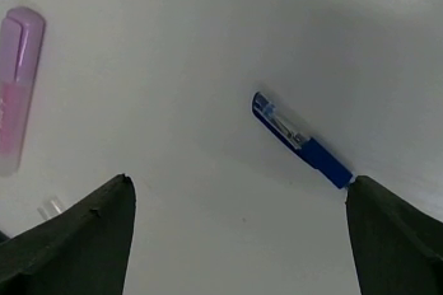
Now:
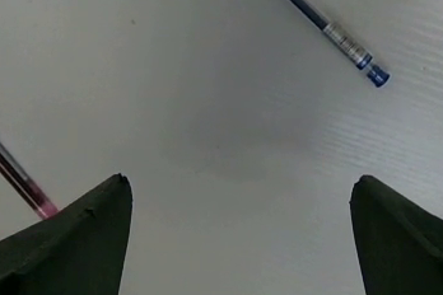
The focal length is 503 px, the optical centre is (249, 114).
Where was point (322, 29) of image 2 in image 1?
hidden
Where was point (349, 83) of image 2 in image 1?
hidden
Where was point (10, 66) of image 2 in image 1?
[138, 241]
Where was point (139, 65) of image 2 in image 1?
[247, 254]
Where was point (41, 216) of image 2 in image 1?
out of view
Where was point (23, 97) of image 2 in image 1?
[147, 265]
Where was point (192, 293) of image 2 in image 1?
out of view
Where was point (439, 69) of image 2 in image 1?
out of view
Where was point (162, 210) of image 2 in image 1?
out of view
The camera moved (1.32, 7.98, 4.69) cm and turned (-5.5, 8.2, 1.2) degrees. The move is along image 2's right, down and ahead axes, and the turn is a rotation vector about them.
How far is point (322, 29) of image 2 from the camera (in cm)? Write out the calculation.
Same point in image 1: hidden, so can't triangulate
Depth by eye ≈ 22.5 cm
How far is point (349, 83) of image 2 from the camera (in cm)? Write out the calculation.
Same point in image 1: hidden, so can't triangulate
Depth by eye ≈ 23.3 cm
